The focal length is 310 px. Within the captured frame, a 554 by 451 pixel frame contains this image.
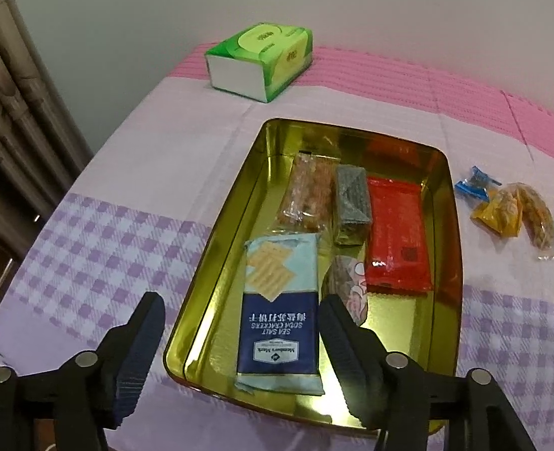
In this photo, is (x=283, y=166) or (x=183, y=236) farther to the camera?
(x=283, y=166)

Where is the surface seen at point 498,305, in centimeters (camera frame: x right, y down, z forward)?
(19.9, 7.0, 21.7)

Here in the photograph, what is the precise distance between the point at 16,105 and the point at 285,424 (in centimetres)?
90.9

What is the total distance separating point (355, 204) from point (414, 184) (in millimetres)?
91

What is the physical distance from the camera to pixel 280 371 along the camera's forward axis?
7.30 inches

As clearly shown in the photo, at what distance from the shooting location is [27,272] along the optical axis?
0.24m

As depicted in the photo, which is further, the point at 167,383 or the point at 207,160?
the point at 207,160

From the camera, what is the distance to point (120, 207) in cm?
28.5

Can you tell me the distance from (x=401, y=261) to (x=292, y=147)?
0.15m

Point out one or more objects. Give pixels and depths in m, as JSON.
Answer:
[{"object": "soda crackers", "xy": [279, 320], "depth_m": 0.206}, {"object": "gold tin tray", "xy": [219, 258], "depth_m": 0.225}]

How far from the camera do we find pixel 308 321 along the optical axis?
203 mm

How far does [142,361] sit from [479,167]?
37.9 centimetres

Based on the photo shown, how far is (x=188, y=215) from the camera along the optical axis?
0.914 feet

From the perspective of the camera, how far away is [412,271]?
0.750 feet

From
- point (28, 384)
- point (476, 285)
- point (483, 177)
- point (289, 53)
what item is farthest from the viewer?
point (289, 53)

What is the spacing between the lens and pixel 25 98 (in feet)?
1.98

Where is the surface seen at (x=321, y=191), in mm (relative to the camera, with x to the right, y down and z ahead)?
(39, -29, 268)

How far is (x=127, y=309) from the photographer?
0.23m
